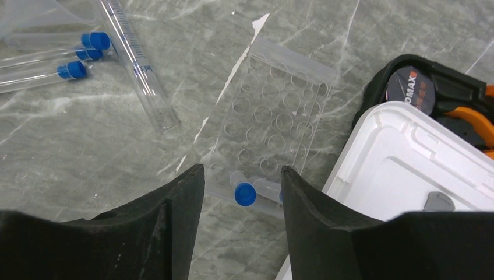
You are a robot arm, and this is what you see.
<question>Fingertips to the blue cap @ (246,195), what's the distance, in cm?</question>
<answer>1.5 cm</answer>
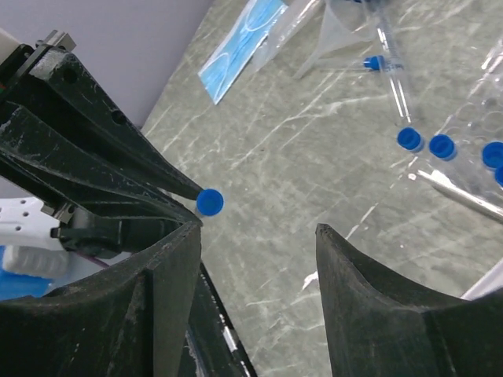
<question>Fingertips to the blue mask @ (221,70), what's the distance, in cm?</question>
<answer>45.0 cm</answer>
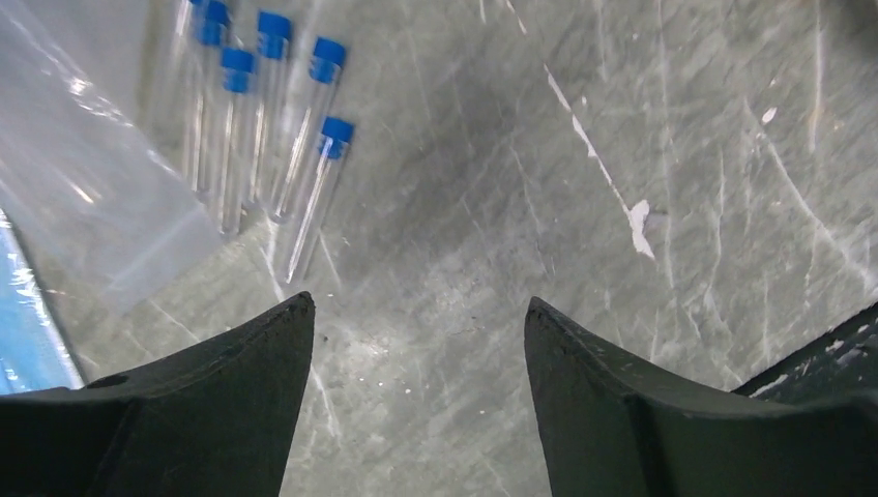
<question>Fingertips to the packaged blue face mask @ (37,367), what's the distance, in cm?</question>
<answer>21.2 cm</answer>
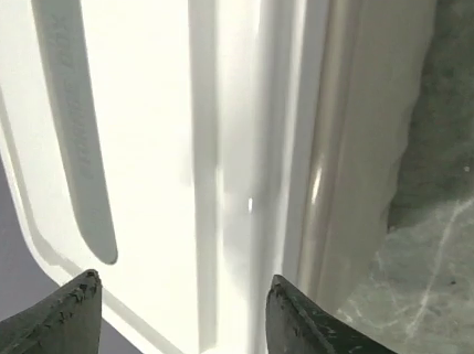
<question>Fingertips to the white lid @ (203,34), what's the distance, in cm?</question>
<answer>7.4 cm</answer>
